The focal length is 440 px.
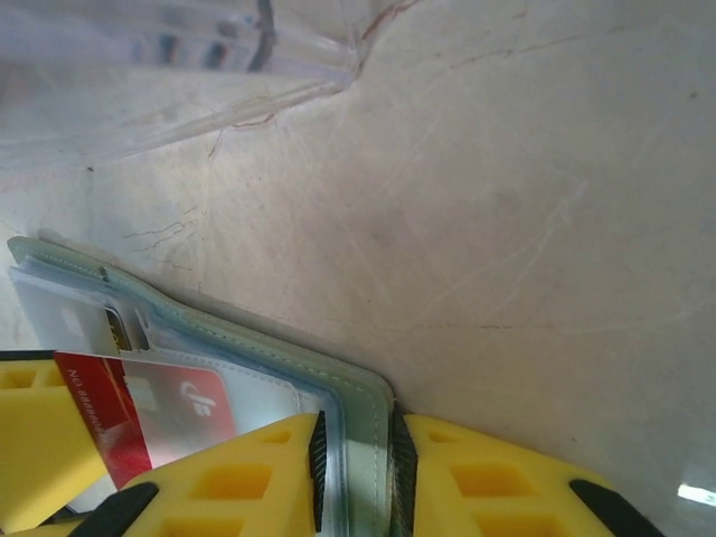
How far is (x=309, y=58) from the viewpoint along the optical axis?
68 millimetres

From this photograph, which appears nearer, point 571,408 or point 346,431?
point 571,408

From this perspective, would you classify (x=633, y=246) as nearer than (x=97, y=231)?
Yes

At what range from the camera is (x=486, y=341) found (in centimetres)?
7.2

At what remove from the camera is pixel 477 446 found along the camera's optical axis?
2.88 inches

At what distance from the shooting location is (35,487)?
0.127m

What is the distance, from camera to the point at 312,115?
0.072 metres

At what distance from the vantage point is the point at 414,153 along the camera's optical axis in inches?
2.56

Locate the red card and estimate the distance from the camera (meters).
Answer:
[168,408], 0.117 meters

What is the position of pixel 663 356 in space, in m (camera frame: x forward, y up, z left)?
(0.057, -0.011, -0.041)

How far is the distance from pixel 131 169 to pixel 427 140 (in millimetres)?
80

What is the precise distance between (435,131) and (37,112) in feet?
0.383

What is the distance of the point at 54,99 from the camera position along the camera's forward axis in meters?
0.110

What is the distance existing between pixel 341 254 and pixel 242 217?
2.5 cm

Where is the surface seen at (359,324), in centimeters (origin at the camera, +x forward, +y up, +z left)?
(8.6, -1.1, -0.1)

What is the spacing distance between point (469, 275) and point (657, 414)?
0.105 ft

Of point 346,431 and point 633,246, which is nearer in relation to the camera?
point 633,246

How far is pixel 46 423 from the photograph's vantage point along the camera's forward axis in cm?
12.4
